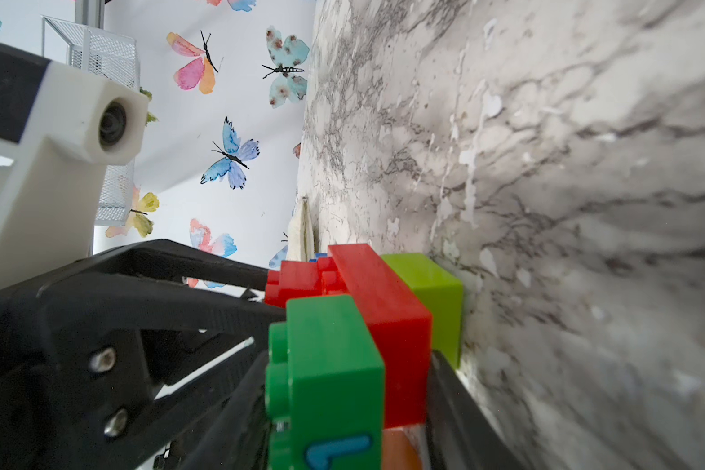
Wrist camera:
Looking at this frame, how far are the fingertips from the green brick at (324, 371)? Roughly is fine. 0.04 metres
